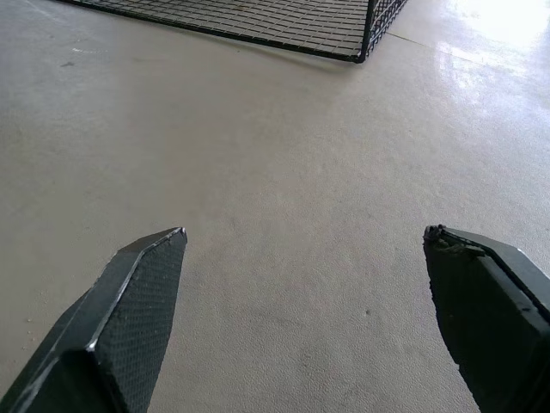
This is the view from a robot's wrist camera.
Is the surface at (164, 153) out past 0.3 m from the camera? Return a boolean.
false
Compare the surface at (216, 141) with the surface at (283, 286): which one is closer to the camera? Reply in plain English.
From the camera's viewpoint, the closer of the surface at (216, 141) and the surface at (283, 286) is the surface at (283, 286).
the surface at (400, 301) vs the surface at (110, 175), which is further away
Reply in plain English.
In this photo, of the surface at (400, 301) and the surface at (110, 175), the more distant one is the surface at (110, 175).
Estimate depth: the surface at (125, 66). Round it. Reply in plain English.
Judging by eye, the surface at (125, 66) is 0.23 m from the camera.
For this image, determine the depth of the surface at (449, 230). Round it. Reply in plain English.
The surface at (449, 230) sits 0.09 m from the camera.
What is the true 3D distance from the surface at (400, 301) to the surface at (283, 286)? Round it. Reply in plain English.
The Euclidean distance from the surface at (400, 301) to the surface at (283, 286) measures 0.04 m.
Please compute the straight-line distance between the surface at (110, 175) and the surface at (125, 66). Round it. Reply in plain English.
The distance from the surface at (110, 175) to the surface at (125, 66) is 0.11 m.
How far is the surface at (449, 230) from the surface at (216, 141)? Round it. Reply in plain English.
The 3D distance between the surface at (449, 230) and the surface at (216, 141) comes to 0.12 m.
